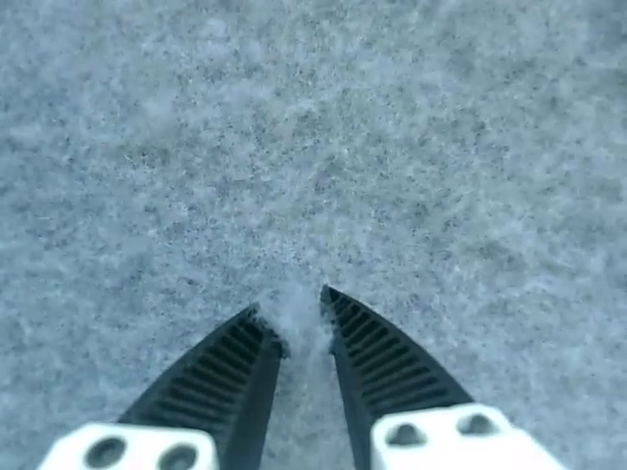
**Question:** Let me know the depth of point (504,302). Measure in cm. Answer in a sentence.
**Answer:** Point (504,302) sits 12.9 cm from the camera.

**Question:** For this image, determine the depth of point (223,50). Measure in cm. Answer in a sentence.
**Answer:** The distance between the lens and point (223,50) is 13.8 cm.

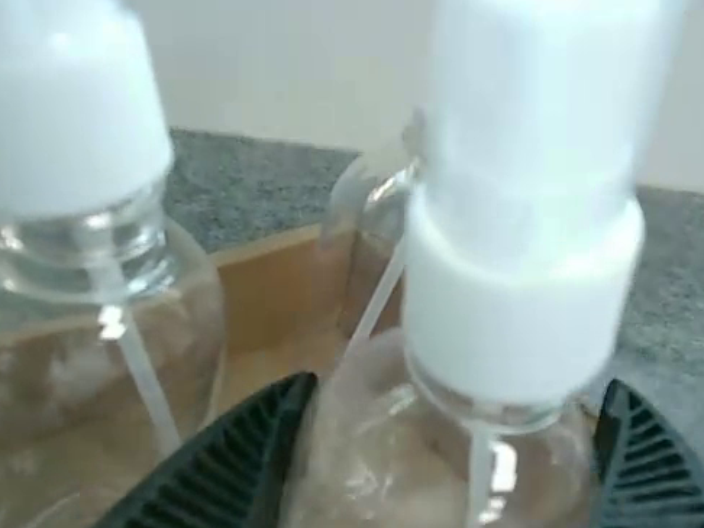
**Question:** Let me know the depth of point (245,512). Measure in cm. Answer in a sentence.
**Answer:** Point (245,512) sits 8.7 cm from the camera.

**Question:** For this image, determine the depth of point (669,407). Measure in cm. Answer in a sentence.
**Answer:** The distance between the lens and point (669,407) is 22.4 cm.

